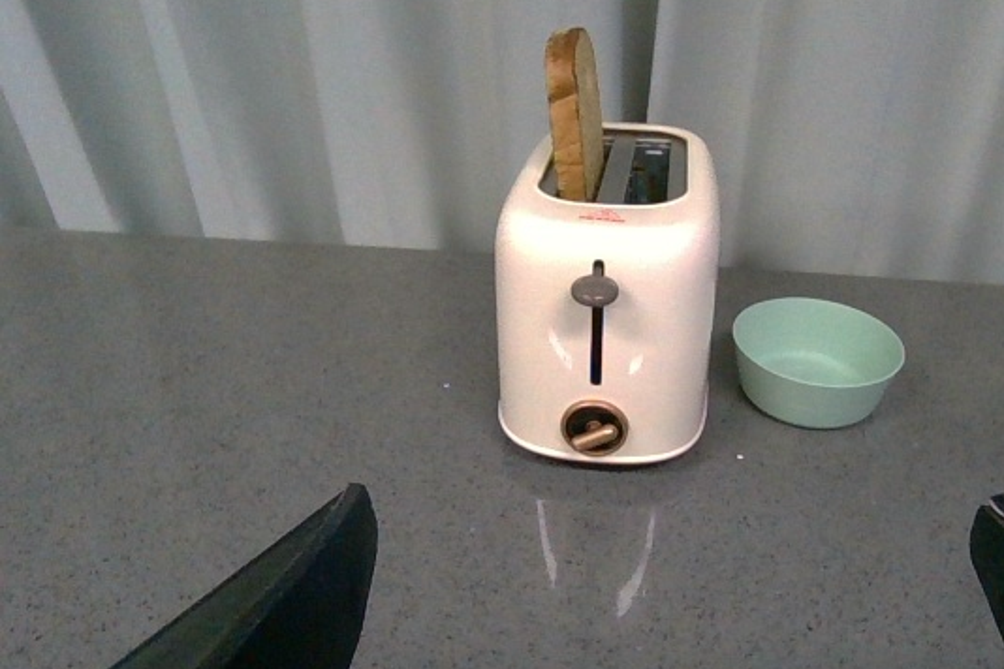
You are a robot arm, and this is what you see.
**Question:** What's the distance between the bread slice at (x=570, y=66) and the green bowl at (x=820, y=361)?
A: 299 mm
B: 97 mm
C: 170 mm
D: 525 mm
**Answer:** A

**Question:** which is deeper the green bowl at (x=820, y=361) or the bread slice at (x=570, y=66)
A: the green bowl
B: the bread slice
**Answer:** A

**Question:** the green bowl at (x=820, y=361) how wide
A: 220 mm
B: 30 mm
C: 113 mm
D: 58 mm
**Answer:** C

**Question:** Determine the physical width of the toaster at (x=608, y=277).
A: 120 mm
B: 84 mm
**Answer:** A

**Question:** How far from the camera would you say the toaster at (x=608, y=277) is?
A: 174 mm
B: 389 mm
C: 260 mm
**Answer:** B

